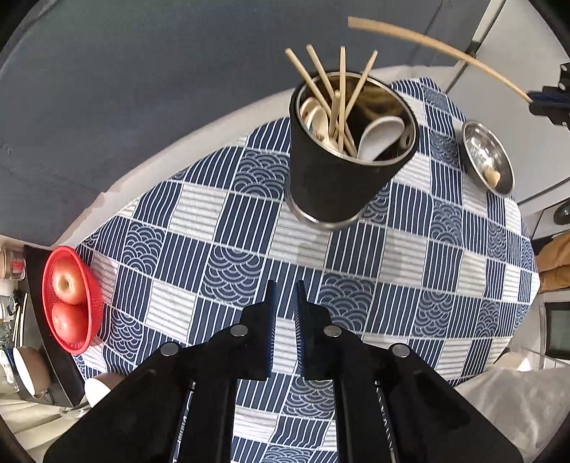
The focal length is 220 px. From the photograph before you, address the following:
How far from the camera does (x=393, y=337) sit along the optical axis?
261 mm

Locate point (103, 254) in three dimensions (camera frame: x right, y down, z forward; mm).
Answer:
(-307, 39, 285)

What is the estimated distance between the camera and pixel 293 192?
0.859 feet

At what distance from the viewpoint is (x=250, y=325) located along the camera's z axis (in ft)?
0.271

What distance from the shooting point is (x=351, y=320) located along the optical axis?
0.268 m

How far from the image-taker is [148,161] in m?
0.313

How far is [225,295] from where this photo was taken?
10.89 inches

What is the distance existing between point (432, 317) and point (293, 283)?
0.222m

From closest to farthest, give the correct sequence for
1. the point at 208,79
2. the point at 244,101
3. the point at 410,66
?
the point at 208,79, the point at 244,101, the point at 410,66

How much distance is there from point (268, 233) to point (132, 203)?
0.234 metres

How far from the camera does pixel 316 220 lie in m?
0.286

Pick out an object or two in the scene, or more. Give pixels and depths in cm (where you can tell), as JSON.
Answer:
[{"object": "red basket", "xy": [70, 304]}, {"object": "small steel bowl", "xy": [486, 157]}, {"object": "table", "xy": [167, 165], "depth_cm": 31.7}, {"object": "blue-and-white patterned tablecloth", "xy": [229, 265], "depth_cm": 28.5}]

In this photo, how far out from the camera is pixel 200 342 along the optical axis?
0.263m

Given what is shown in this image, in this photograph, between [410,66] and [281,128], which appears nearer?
[281,128]

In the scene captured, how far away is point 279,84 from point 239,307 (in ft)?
1.124

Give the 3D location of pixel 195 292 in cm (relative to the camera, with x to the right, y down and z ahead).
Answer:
(-12.1, 8.2, 27.7)

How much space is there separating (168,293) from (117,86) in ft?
0.926

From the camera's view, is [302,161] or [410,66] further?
[410,66]
